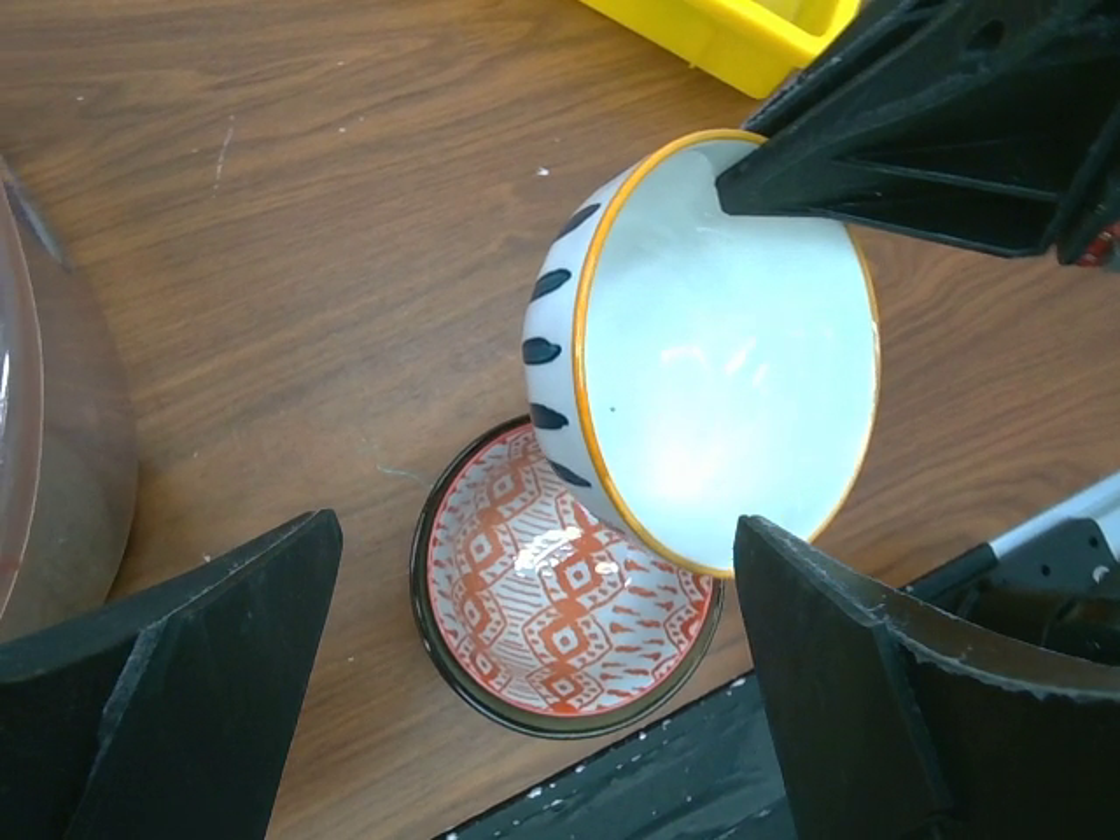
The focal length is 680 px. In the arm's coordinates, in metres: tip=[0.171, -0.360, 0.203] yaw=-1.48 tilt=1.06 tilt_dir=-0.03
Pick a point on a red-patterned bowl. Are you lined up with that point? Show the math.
Red-patterned bowl: pixel (553, 622)
Spot straight below the gripper: (470, 552)
Offset right in the picture ~ 0.039 m
Offset up in the picture ~ -0.031 m
Picture right, in the arm's axes = (cos(yaw), sin(yaw)) = (cos(-1.48), sin(-1.48)) = (0.091, -0.996)
Picture up, in the arm's axes = (-sin(yaw), cos(yaw)) = (0.996, 0.091)
Move = offset right * picture right + offset up * picture up = 0.039 * (0.091, -0.996) + (-0.031) * (0.996, 0.091) = (-0.027, -0.042) m
Target = tip + move = (0.171, -0.360) + (-0.027, -0.042) = (0.144, -0.402) m
Distance to move = sqrt((-0.027)**2 + (-0.042)**2) = 0.050 m
Lined up (within 0.02 m)? 0.050 >= 0.02, so no
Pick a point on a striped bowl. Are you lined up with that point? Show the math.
Striped bowl: pixel (702, 340)
Spot straight below the gripper: (470, 552)
Offset right in the picture ~ 0.058 m
Offset up in the picture ~ 0.061 m
Picture right, in the arm's axes = (cos(yaw), sin(yaw)) = (cos(-1.48), sin(-1.48)) = (0.091, -0.996)
Picture up, in the arm's axes = (-sin(yaw), cos(yaw)) = (0.996, 0.091)
Move = offset right * picture right + offset up * picture up = 0.058 * (0.091, -0.996) + 0.061 * (0.996, 0.091) = (0.066, -0.052) m
Target = tip + move = (0.171, -0.360) + (0.066, -0.052) = (0.237, -0.412) m
Distance to move = sqrt(0.066**2 + (-0.052)**2) = 0.084 m
Lined up (within 0.02 m)? 0.084 >= 0.02, so no
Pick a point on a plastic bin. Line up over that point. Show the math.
Plastic bin: pixel (748, 42)
Spot straight below the gripper: (470, 552)
Offset right in the picture ~ 0.136 m
Offset up in the picture ~ 0.267 m
Picture right, in the arm's axes = (cos(yaw), sin(yaw)) = (cos(-1.48), sin(-1.48)) = (0.091, -0.996)
Picture up, in the arm's axes = (-sin(yaw), cos(yaw)) = (0.996, 0.091)
Move = offset right * picture right + offset up * picture up = 0.136 * (0.091, -0.996) + 0.267 * (0.996, 0.091) = (0.278, -0.111) m
Target = tip + move = (0.171, -0.360) + (0.278, -0.111) = (0.449, -0.471) m
Distance to move = sqrt(0.278**2 + (-0.111)**2) = 0.299 m
Lined up to begin with (within 0.02 m)? 0.299 >= 0.02, so no
